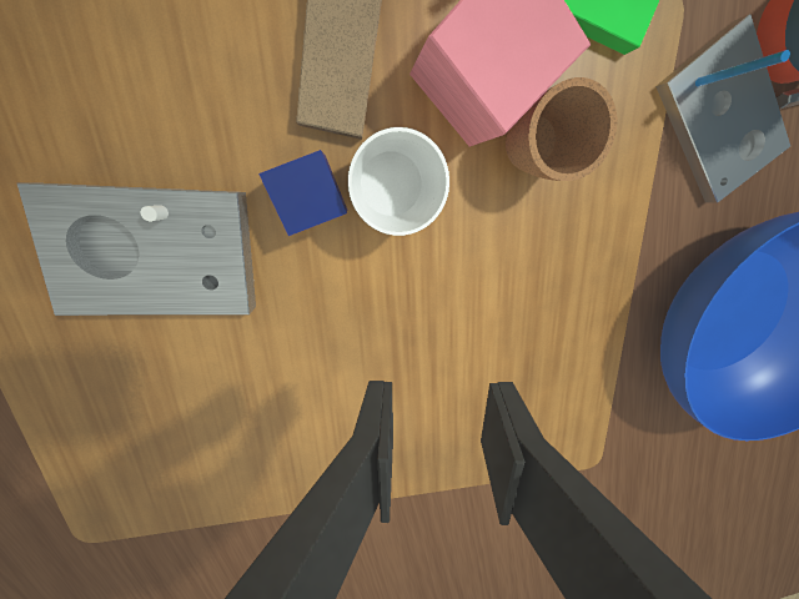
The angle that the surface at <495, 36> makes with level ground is 0°.
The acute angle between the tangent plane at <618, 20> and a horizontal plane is 0°.
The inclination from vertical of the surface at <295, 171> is 90°.
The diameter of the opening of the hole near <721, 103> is 1.3cm.
